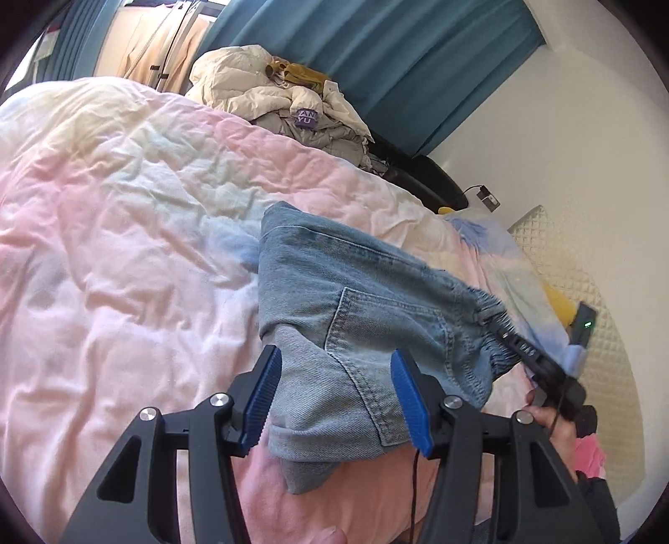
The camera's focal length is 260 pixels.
[request] How far is the spot at pixel (x=186, y=122) to the spot at pixel (x=360, y=81)? Answer in m. Digits only.
[reply] 1.314
[request] Not the pixel distance, the real one: how far is the spot at pixel (x=153, y=282) from the spot at pixel (x=238, y=346)? Answer in m. Digits only.
[reply] 0.096
[request] What's the distance to the spot at pixel (x=153, y=282) from the camera position? Answer in m. Digits only.
[reply] 0.184
